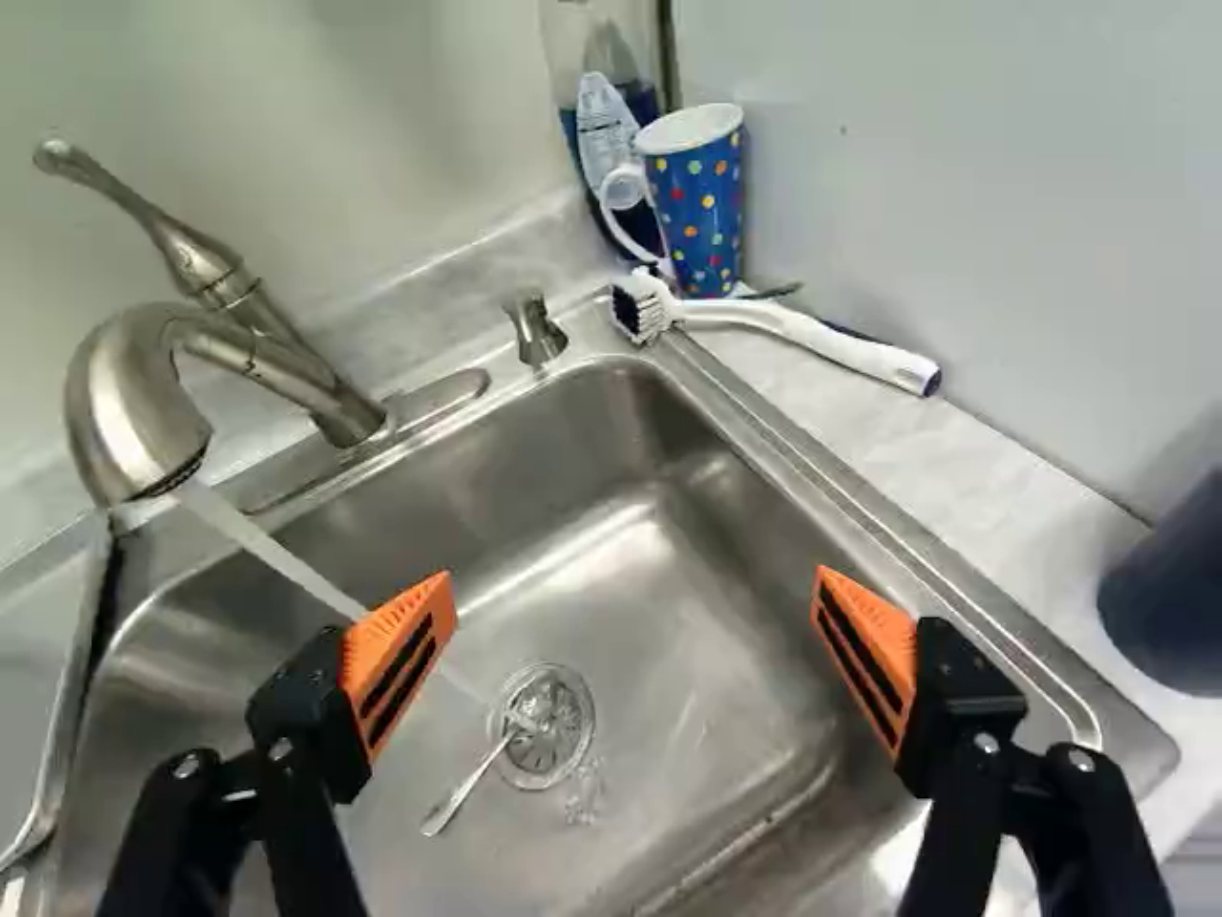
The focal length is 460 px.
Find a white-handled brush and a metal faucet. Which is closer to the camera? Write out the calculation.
White-handled brush: pixel (646, 306), depth ~ 40.7 cm
Metal faucet: pixel (541, 342), depth ~ 45.6 cm
Depths: 40.7 < 45.6
Closer to the camera: white-handled brush
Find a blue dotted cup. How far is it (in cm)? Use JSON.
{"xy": [690, 170], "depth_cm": 35.6}
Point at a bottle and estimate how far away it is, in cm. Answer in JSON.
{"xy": [600, 42], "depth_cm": 37.7}
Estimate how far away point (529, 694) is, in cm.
48.1
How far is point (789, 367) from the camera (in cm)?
37.7
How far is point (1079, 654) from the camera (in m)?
0.216
